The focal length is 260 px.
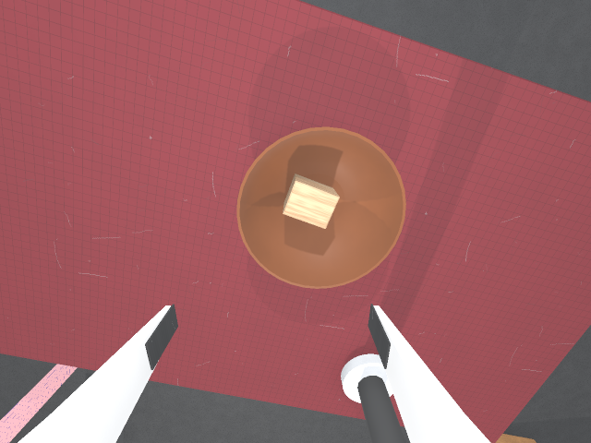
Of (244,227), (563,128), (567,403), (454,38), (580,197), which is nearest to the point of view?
(244,227)

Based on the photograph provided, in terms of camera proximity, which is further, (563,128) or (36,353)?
(36,353)

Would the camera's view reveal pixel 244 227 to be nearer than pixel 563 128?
Yes

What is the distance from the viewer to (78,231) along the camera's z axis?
33.9 centimetres

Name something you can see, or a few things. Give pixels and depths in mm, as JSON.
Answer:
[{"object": "block", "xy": [310, 201], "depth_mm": 273}, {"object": "bowl", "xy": [351, 223], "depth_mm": 331}]

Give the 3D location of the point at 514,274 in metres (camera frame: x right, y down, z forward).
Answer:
(0.317, 0.077, 0.371)

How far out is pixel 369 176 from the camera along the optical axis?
0.296 metres

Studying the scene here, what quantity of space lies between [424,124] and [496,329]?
13.58 inches

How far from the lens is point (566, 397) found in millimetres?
1465

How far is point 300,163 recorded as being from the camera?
0.304 metres

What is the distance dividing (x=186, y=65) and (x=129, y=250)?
0.246 metres

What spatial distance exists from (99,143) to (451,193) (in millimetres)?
436

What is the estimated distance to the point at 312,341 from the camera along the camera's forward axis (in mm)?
406

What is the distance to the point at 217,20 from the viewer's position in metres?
0.265

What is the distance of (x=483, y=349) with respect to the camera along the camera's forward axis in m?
0.416

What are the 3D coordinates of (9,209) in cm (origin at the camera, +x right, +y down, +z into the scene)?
(-36.6, -1.6, 32.8)

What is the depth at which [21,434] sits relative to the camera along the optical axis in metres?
1.506

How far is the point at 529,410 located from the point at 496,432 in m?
1.578
